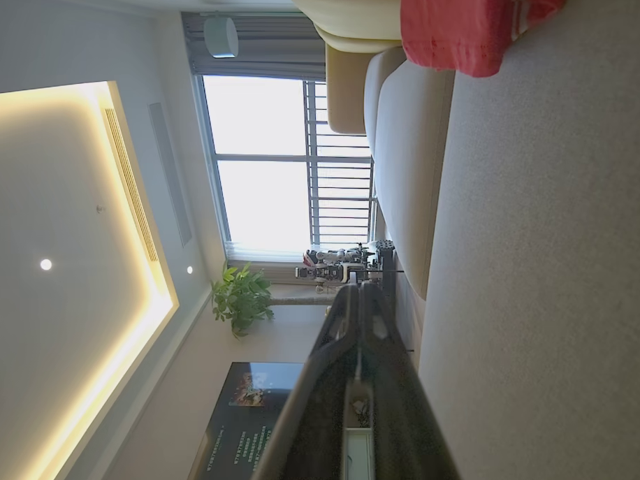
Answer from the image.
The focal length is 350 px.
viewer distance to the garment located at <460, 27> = 0.2 m
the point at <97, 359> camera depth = 2.9 m
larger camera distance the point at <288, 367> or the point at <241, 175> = the point at <241, 175>
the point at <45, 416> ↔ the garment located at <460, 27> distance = 3.2 m
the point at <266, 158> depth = 4.4 m
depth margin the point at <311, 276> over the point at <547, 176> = 3.2 m
